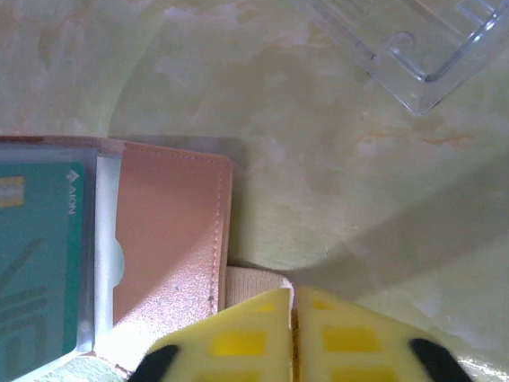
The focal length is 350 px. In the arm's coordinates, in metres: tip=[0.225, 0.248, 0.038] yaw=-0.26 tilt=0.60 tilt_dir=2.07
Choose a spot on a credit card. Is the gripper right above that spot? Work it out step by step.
Credit card: at (39, 195)
Where the gripper would land: (327, 274)
Gap right in the image ≈ -0.098 m
Gap up in the image ≈ 0.028 m
Image right, in the arm's axes = (cos(yaw), sin(yaw)) = (cos(-0.26), sin(-0.26)) = (0.966, -0.257)
Image up, in the arm's axes = (-sin(yaw), cos(yaw)) = (0.257, 0.966)
Move = gap right × image right + gap up × image up = -0.098 × (0.966, -0.257) + 0.028 × (0.257, 0.966) = (-0.087, 0.052) m
Goal = tip + move = (0.225, 0.248) + (-0.087, 0.052) = (0.138, 0.300) m
Distance to move = √((-0.087)² + 0.052²) = 0.101 m
Lined up (within 0.02 m)? 0.101 ≥ 0.02, so no
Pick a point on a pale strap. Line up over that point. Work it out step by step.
Pale strap: at (245, 283)
Where the gripper would land: (327, 274)
Gap right in the image ≈ -0.030 m
Gap up in the image ≈ -0.006 m
Image right, in the arm's axes = (cos(yaw), sin(yaw)) = (cos(-0.26), sin(-0.26)) = (0.966, -0.257)
Image up, in the arm's axes = (-sin(yaw), cos(yaw)) = (0.257, 0.966)
Move = gap right × image right + gap up × image up = -0.030 × (0.966, -0.257) + (-0.006) × (0.257, 0.966) = (-0.031, 0.002) m
Goal = tip + move = (0.225, 0.248) + (-0.031, 0.002) = (0.194, 0.250) m
Distance to move = √((-0.031)² + 0.002²) = 0.031 m
Lined up to begin with (within 0.02 m)? 0.031 ≥ 0.02, so no
